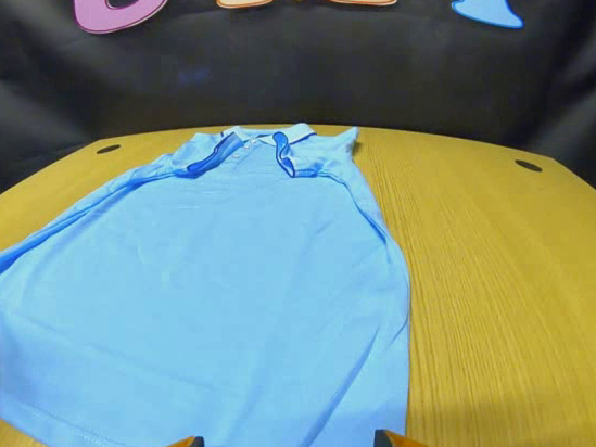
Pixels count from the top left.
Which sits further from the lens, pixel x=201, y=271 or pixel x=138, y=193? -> pixel x=138, y=193
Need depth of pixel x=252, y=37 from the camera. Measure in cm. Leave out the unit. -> 63
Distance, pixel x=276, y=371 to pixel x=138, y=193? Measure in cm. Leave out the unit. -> 31
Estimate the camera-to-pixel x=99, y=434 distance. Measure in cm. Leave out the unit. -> 12
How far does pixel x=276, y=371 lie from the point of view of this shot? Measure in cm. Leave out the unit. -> 17
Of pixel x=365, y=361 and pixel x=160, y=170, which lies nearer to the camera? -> pixel x=365, y=361
